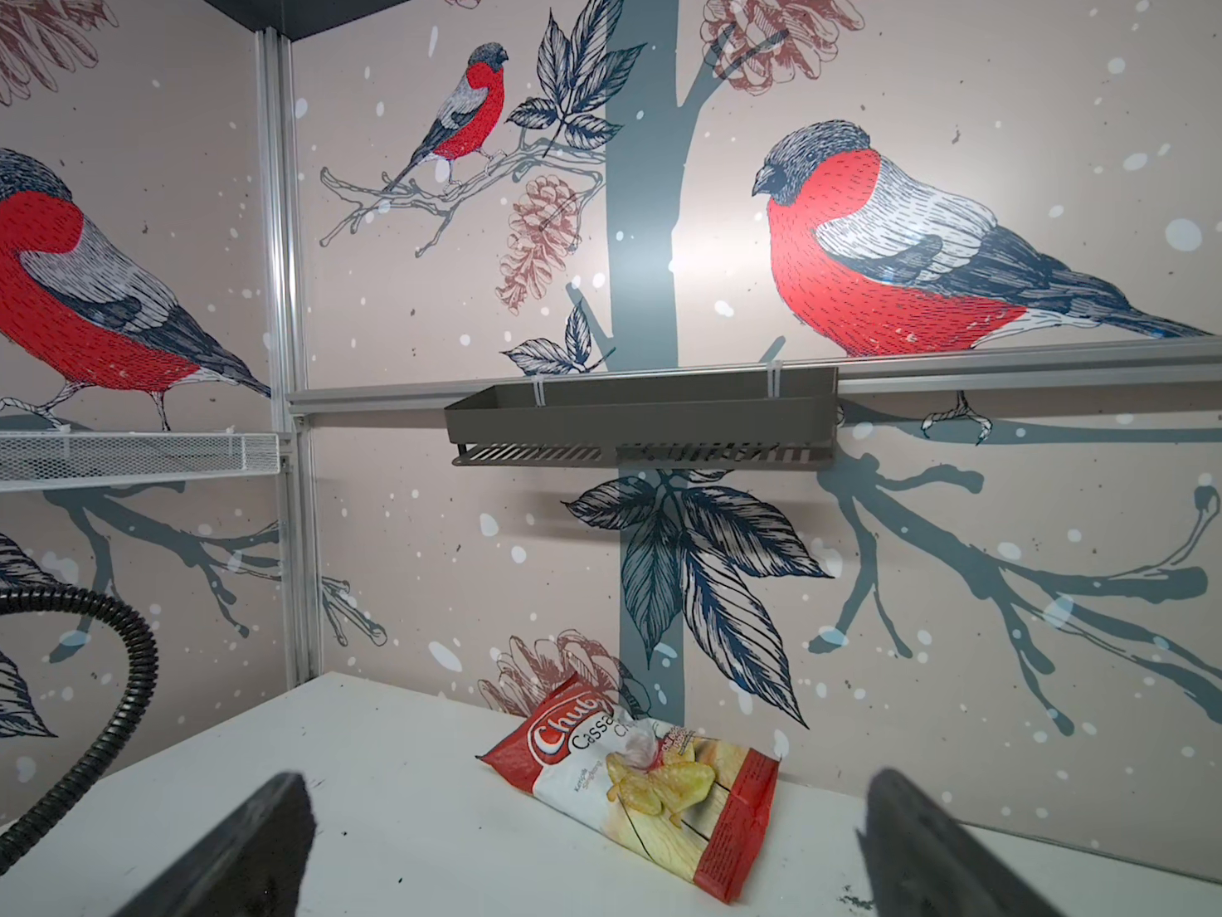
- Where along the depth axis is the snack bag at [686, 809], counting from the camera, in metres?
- The depth is 0.528 m.
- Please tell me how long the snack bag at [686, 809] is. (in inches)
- About 10.1 in.
